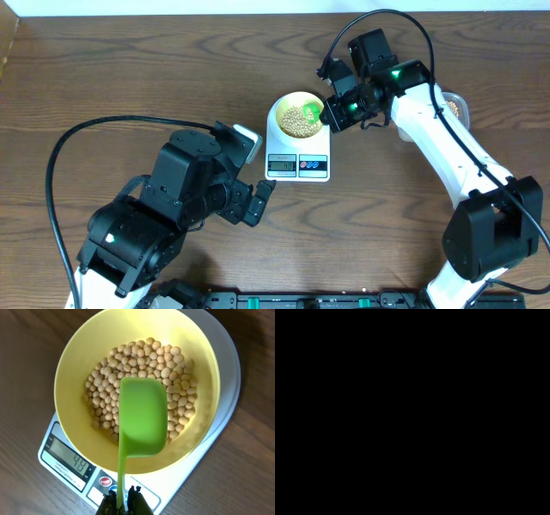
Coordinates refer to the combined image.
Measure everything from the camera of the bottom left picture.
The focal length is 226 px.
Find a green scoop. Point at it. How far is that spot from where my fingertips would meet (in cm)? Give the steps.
Where the fingertips would meet: pixel (116, 514), depth: about 9.5 cm
Green scoop: pixel (141, 415), depth: about 10.6 cm
Forward = object depth - fingertip depth = 10.6 - 9.5 = 1.1 cm
Right of the fingertips: about 1.2 cm
Down from the fingertips: about -4.3 cm
Straight-line distance = sqrt(forward^2 + right^2 + down^2) = sqrt(1.1^2 + 1.2^2 + (-4.3)^2) = 4.6 cm
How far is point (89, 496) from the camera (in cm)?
24.7
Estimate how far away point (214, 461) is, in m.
0.21
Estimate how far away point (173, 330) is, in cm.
15.8
